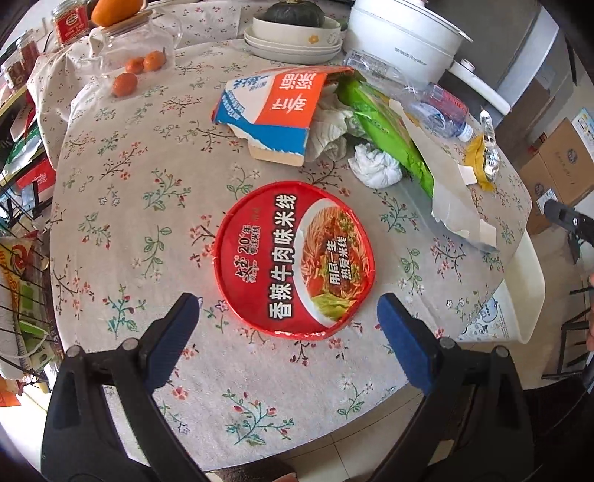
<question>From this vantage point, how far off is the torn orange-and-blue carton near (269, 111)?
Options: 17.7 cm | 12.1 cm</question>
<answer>17.7 cm</answer>
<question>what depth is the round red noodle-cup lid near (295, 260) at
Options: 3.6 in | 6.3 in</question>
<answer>6.3 in</answer>
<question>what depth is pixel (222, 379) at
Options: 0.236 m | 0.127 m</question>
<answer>0.127 m</answer>
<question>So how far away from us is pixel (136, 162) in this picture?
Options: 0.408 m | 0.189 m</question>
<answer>0.189 m</answer>
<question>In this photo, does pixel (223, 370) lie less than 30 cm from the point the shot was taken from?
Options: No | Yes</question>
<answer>Yes</answer>
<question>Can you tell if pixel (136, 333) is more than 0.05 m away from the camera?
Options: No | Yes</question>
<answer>Yes</answer>
